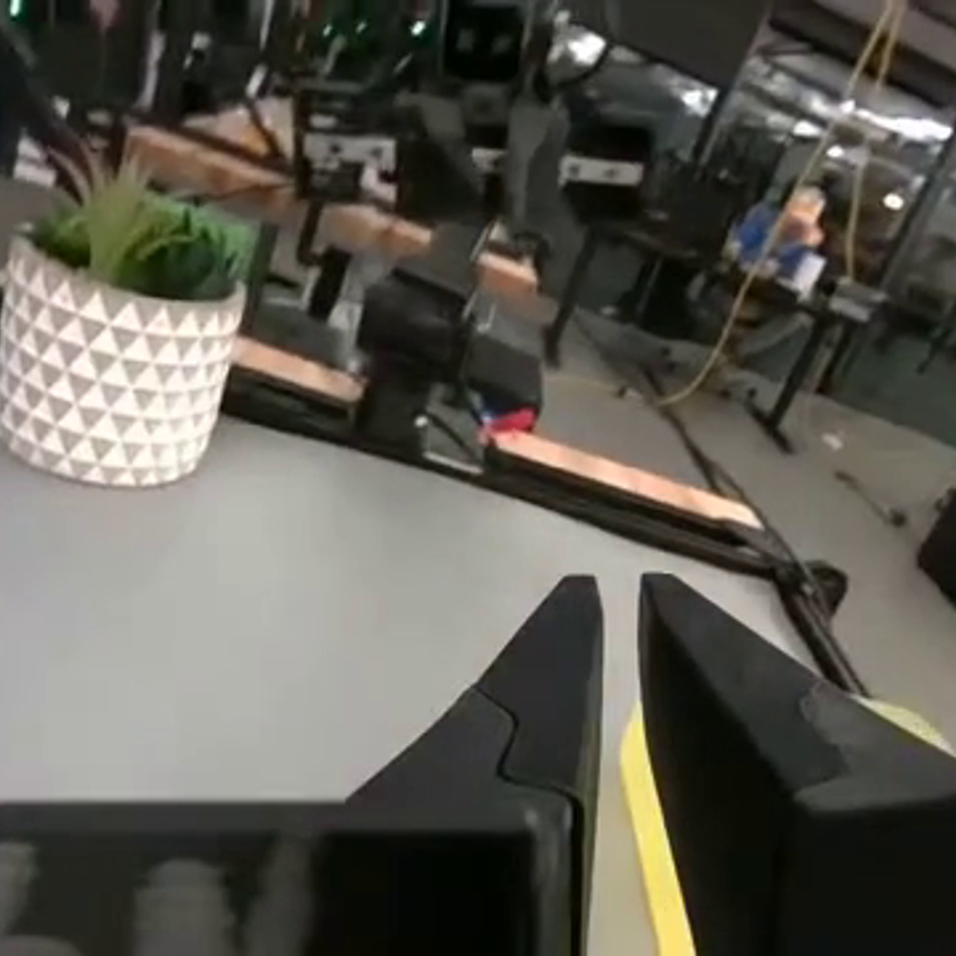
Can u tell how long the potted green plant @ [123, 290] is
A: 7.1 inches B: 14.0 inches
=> A
